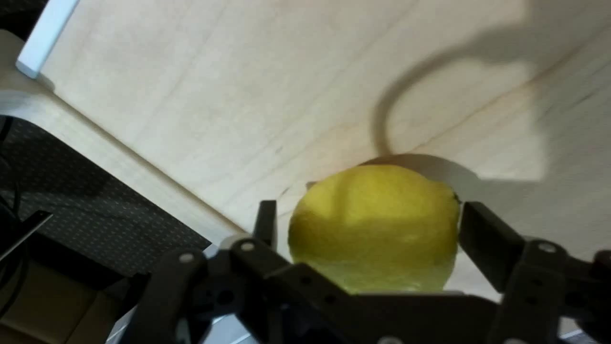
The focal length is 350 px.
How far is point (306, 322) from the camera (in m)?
0.08
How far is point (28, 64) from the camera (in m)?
0.15
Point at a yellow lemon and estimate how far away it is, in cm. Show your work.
Location: (374, 232)
Endpoints: (289, 228), (456, 228)
Apparent size = 456 - 289 = 167 px
Physical size ~ 6.8 cm
Distance = focal length * physical size / apparent size = 350 * 6.8 / 167 = 14.3 cm
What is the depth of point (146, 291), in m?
0.09
